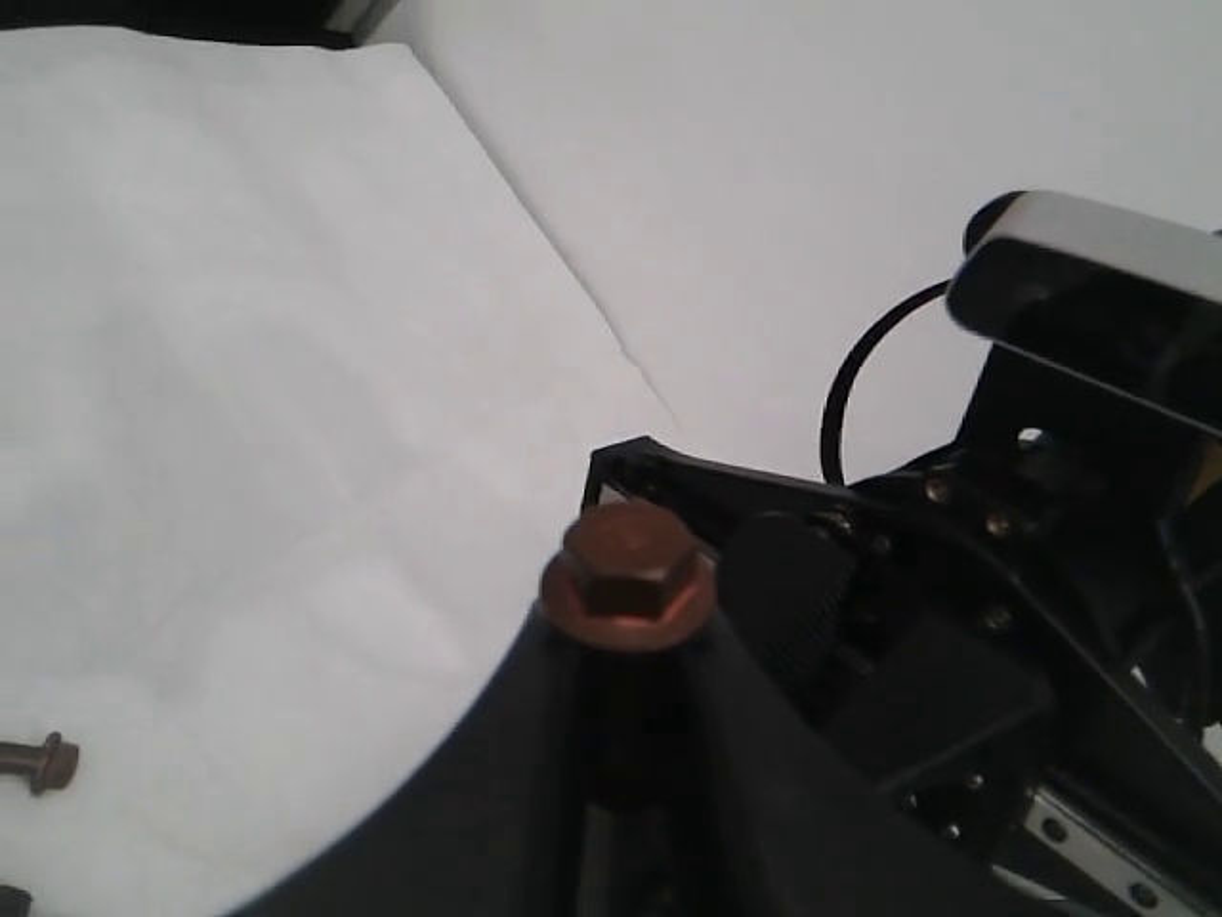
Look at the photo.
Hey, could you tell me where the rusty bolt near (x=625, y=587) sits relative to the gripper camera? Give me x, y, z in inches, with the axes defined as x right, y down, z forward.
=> (0.1, 0.7, 3.9)
